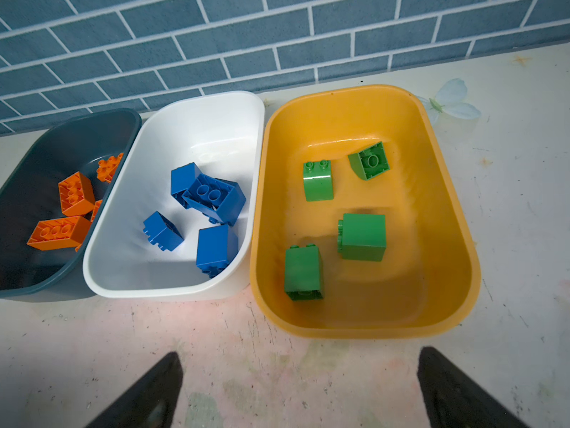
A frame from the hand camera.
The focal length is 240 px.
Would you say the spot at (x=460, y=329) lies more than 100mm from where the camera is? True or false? true
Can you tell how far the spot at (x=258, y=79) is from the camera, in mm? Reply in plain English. Looking through the camera, the spot at (x=258, y=79) is about 450mm away.
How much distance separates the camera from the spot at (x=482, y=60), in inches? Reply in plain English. The z-distance from the camera to the spot at (x=482, y=60) is 14.0in.
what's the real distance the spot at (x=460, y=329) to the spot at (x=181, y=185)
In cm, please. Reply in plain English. Measured in 3D, the distance from the spot at (x=460, y=329) to the spot at (x=181, y=185) is 32.0cm.
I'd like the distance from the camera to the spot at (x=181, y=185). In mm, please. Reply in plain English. The range from the camera to the spot at (x=181, y=185) is 301mm.
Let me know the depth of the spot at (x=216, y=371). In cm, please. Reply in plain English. From where the picture was taken, the spot at (x=216, y=371) is about 22.0cm away.
